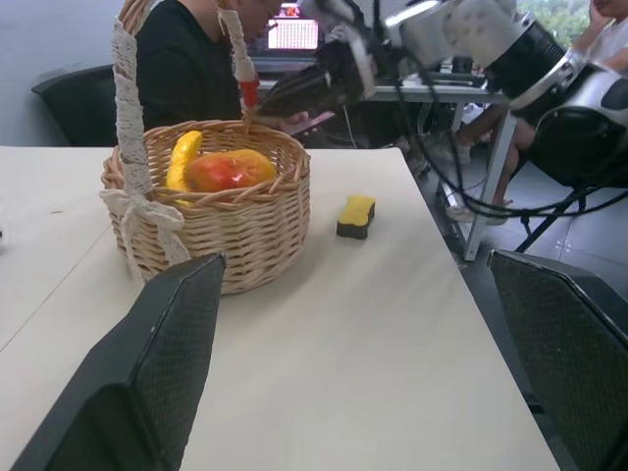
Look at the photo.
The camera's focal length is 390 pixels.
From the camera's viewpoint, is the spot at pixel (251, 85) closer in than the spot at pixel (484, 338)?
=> No.
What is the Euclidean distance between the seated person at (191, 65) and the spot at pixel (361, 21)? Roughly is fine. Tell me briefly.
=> They're about 64 centimeters apart.
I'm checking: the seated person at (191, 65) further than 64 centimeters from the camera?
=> Yes.
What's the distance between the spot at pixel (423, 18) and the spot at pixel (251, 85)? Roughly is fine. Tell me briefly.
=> Just about 17 centimeters.
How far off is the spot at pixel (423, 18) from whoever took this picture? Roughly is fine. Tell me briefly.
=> It's 33 centimeters away.
